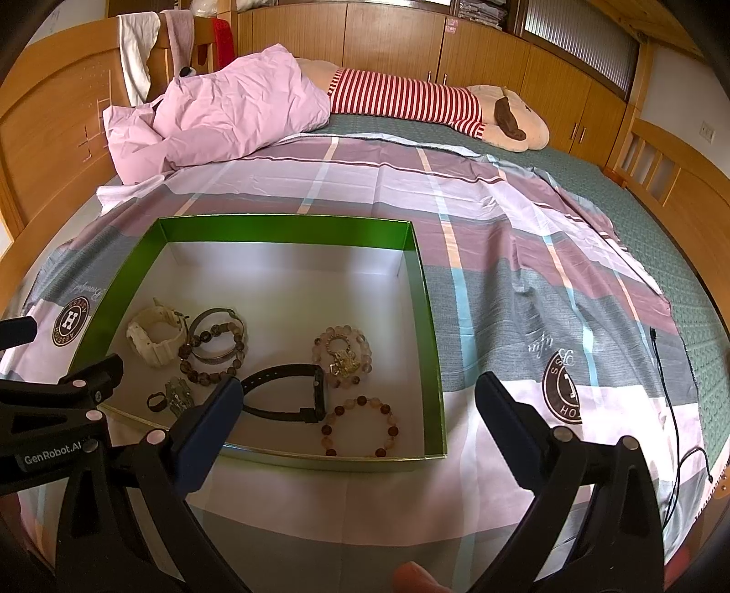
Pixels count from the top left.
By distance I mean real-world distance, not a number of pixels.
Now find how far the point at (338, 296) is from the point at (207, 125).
roughly 0.501 metres
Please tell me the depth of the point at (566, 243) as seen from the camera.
roughly 0.361 metres
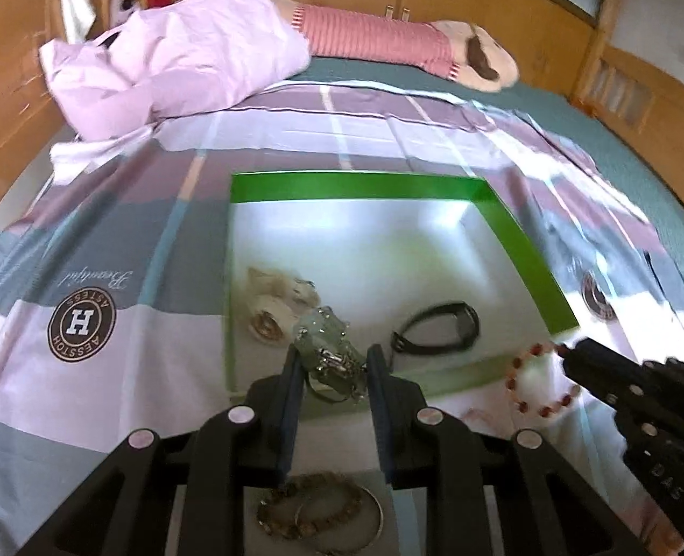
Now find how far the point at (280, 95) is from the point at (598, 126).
roughly 1.419 metres
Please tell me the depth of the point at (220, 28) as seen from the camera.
roughly 0.472 metres
